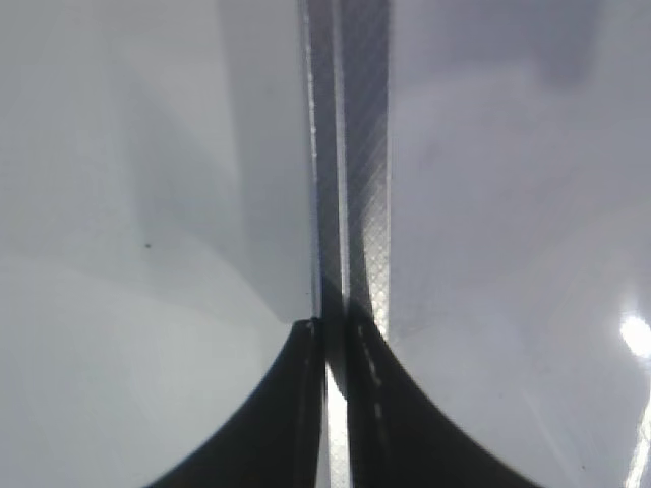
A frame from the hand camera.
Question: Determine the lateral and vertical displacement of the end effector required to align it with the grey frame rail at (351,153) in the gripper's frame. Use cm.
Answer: 0.3cm to the right / 4.9cm up

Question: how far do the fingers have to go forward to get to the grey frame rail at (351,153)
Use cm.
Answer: 2.1cm

